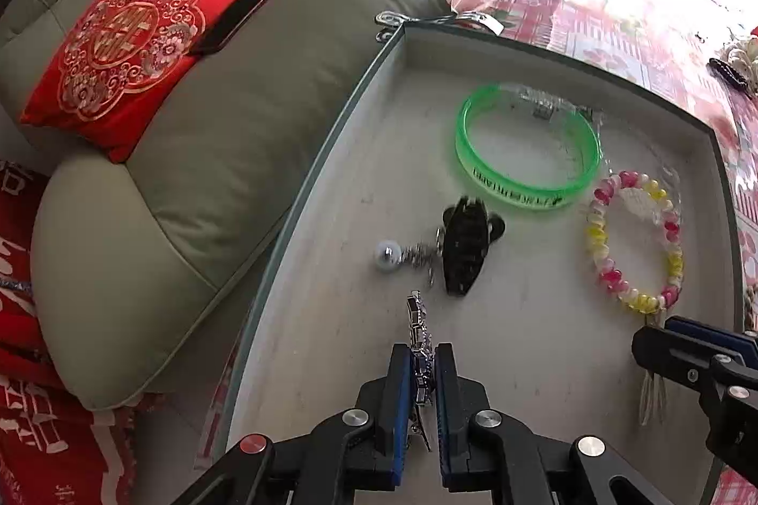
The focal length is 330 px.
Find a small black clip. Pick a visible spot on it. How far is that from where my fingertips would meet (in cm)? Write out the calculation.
Where the fingertips would meet: at (422, 353), depth ~ 13.1 cm
Small black clip: at (469, 230), depth ~ 12.5 cm
Ahead = object depth - fingertip depth = 12.5 - 13.1 = -0.6 cm
Right of the fingertips ~ 1.8 cm
Down from the fingertips ~ -4.9 cm
Distance = sqrt(ahead**2 + right**2 + down**2) = sqrt((-0.6)**2 + 1.8**2 + (-4.9)**2) = 5.3 cm
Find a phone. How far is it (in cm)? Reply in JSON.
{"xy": [216, 36], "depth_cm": 34.0}
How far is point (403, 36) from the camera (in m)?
0.159
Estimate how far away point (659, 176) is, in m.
0.159
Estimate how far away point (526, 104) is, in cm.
16.4
